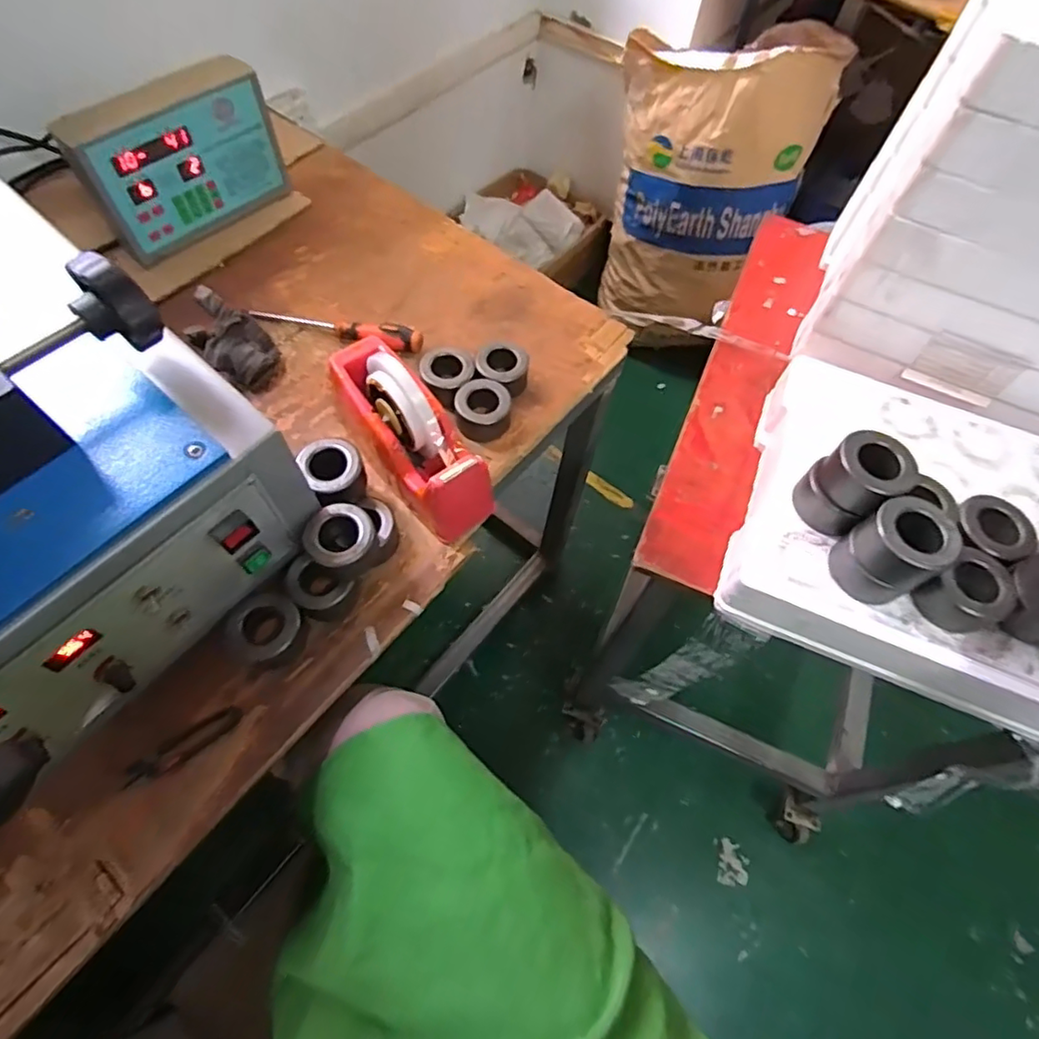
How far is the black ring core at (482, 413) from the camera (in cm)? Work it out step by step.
Edge pixels: (482, 377), (482, 442)
True size parallel to the image plane: about 7.0 cm
Size in the image = 442 - 377 = 65 px
Focal length: about 590 px
Distance = focal length * true size / size in the image = 590 * 7.0 / 65 = 63.5 cm
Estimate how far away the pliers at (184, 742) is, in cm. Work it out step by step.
Edge pixels: (125, 786), (241, 708)
True size parallel to the image plane: about 11.7 cm
Size in the image = sqrt((241 - 125)^2 + (786 - 708)^2) = 140 px
Distance = focal length * true size / size in the image = 590 * 11.7 / 140 = 49.3 cm
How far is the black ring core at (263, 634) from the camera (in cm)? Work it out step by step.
Edge pixels: (222, 628), (302, 628)
True size parallel to the image plane: about 7.1 cm
Size in the image = 302 - 222 = 80 px
Distance = focal length * true size / size in the image = 590 * 7.1 / 80 = 52.4 cm
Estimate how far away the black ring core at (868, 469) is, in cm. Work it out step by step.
Edge pixels: (835, 505), (899, 442)
True size parallel to the image plane: about 7.2 cm
Size in the image = sqrt((899 - 835)^2 + (505 - 442)^2) = 90 px
Distance = focal length * true size / size in the image = 590 * 7.2 / 90 = 47.2 cm
